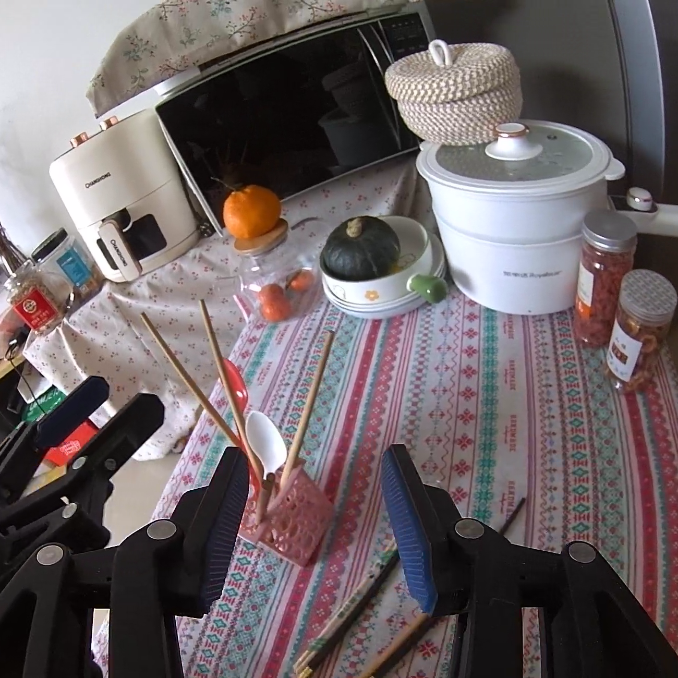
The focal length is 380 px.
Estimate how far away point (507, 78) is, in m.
0.305
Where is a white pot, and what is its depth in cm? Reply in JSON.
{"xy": [527, 186], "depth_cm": 29.7}
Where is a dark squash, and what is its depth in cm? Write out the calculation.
Location: (362, 250)
Endpoints: (323, 248), (399, 248)
Apparent span = 399 - 323 = 76 px
True span: about 10.2 cm
Distance = focal length * true span / apparent span = 380 * 10.2 / 76 = 51.0 cm
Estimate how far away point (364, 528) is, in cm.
32.8
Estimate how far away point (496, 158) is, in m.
0.357
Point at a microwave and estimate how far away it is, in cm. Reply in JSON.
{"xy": [295, 111], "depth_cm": 52.3}
